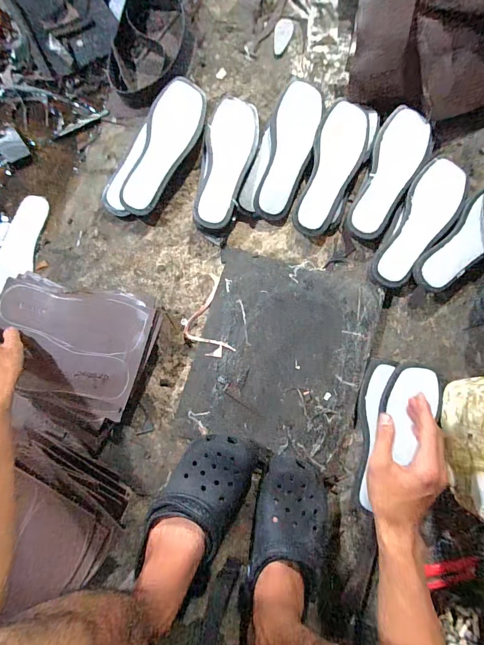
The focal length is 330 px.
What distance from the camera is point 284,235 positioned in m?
0.588

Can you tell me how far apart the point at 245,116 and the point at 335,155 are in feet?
0.566

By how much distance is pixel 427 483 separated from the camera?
35.0 cm

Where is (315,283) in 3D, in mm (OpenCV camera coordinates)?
(125, -66, 557)

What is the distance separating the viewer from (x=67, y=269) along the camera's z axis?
1.919 feet

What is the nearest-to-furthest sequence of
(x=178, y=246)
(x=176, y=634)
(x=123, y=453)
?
1. (x=176, y=634)
2. (x=123, y=453)
3. (x=178, y=246)

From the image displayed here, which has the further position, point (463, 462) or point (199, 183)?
point (199, 183)

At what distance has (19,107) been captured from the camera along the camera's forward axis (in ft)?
2.145

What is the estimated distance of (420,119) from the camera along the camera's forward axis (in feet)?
1.855

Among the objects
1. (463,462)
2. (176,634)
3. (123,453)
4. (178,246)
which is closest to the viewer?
(176,634)

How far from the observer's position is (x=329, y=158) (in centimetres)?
55.7

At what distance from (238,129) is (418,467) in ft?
1.884

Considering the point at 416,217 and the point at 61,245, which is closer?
the point at 416,217

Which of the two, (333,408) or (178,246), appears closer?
(333,408)

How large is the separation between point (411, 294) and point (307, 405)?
26.0 centimetres

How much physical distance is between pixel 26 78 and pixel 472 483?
3.470ft

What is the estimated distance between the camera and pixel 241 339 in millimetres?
545

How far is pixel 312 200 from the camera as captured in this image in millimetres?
554

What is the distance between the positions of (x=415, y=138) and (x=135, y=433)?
0.688 metres

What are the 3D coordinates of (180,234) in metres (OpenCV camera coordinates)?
(-0.111, -0.159, 0.594)

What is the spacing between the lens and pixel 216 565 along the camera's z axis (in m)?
0.487

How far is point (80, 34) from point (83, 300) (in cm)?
56.4

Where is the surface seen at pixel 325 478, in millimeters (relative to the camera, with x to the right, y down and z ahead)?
(133, 247, 519)
